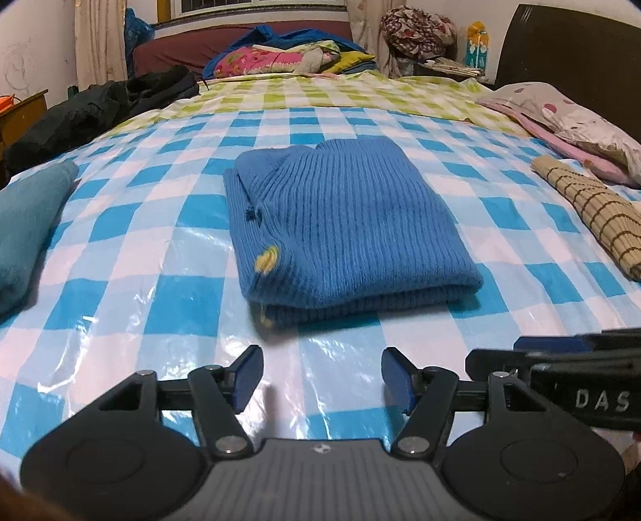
Depth of the surface at (566, 194) from the viewer?
1) 23.4 cm
2) 36.5 cm
2) 36.5 cm
Depth to the surface at (217, 332), please.
1) 19.8 cm
2) 10.6 cm
1) 19.8 cm
What depth does the camera see the surface at (189, 166) at?
1) 59.0 cm
2) 37.1 cm
2) 37.1 cm
